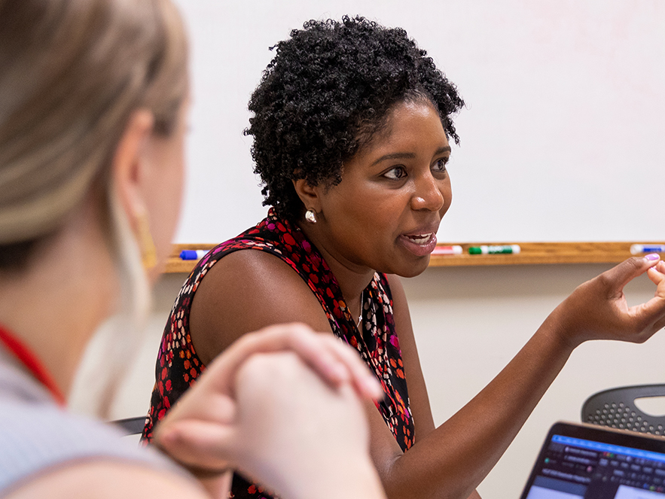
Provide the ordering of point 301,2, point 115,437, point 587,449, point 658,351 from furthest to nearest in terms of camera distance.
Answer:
point 658,351, point 301,2, point 587,449, point 115,437

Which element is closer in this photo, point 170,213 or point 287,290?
point 170,213

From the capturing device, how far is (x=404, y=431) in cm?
121

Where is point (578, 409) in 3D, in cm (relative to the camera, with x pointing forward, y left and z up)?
(213, -70, -46)

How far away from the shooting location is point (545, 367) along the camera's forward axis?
101 centimetres

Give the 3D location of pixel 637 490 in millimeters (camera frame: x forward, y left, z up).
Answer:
(569, -232, -184)

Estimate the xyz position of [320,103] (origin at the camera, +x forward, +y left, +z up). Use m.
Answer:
(1.17, 0.02, 0.23)

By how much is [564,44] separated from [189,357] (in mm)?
1464

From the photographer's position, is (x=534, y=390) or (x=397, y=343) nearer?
(x=534, y=390)

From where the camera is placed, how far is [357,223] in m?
1.18

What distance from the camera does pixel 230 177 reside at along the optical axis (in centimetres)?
172

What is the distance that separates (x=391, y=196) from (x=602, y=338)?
0.37m

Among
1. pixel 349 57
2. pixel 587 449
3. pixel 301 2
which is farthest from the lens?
pixel 301 2

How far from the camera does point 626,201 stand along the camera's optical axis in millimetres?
2135

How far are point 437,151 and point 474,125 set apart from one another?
81 cm

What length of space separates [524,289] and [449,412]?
396mm

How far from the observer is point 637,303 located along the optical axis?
222cm

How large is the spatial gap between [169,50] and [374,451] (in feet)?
2.31

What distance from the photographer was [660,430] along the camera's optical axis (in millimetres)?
1283

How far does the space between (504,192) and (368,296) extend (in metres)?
0.78

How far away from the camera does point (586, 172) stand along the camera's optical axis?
2096 millimetres

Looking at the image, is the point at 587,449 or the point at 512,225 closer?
the point at 587,449

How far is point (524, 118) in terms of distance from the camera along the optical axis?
2017 millimetres
